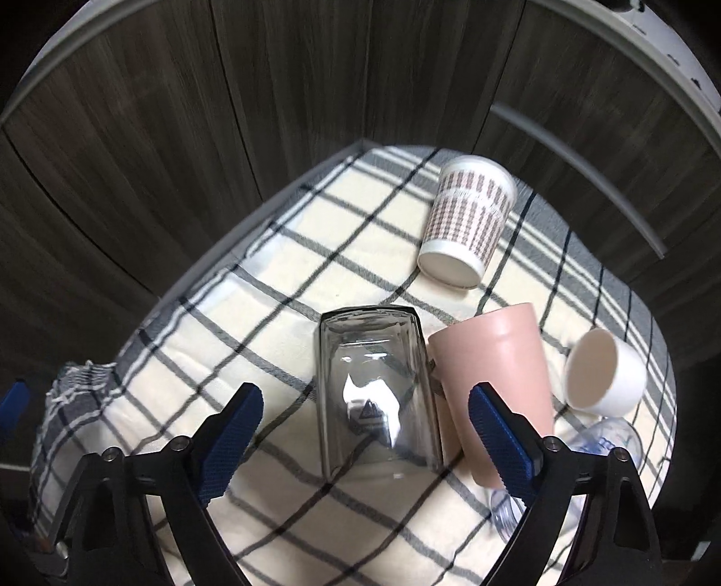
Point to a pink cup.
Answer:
(495,383)

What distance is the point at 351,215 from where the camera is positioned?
0.245m

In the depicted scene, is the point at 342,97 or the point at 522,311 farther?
the point at 342,97

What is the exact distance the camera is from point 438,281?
22.4cm

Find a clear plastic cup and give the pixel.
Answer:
[604,442]

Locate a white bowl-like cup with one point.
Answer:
(604, 373)

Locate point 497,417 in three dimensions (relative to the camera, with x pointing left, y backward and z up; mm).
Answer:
(-44, -80, -36)

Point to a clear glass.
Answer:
[376,396]

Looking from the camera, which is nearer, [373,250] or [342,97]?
[373,250]

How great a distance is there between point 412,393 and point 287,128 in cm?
71.1

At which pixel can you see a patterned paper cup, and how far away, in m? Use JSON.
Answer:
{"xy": [464, 221], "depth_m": 0.182}

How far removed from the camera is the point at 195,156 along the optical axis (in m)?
0.444

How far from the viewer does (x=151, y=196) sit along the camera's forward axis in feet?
1.357

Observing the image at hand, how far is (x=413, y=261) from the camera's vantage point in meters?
0.230

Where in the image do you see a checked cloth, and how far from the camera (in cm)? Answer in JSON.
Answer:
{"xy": [279, 279], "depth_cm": 21.8}

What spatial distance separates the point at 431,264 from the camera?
0.204m

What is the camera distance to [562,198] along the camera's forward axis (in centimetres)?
54.6

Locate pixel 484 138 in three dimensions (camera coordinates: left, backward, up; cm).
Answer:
(-31.9, -58.5, 45.7)

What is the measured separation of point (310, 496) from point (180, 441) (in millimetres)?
132

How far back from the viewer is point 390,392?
0.190 metres

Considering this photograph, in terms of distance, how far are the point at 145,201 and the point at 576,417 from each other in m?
0.752

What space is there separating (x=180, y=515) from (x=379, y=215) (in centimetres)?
25.4

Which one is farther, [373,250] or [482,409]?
[373,250]
